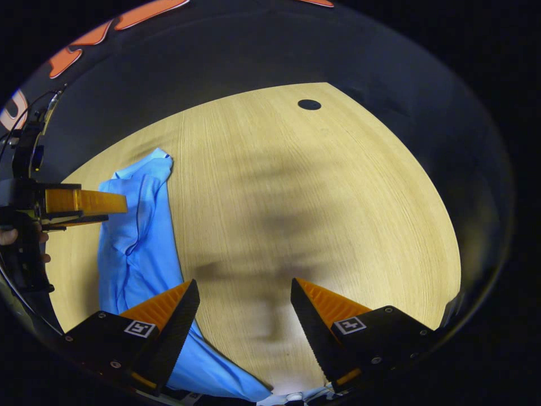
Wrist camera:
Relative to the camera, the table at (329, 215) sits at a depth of two hundred thirty-three millimetres.
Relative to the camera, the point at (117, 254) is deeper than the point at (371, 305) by thirty-three millimetres.
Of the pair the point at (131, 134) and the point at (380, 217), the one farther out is the point at (131, 134).
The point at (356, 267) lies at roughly one hundred ninety-six millimetres from the camera.
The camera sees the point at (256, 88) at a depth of four hundred eighteen millimetres.
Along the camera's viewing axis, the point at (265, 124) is three hundred thirty-four millimetres out.
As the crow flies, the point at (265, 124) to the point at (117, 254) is three hundred eighty-six millimetres.
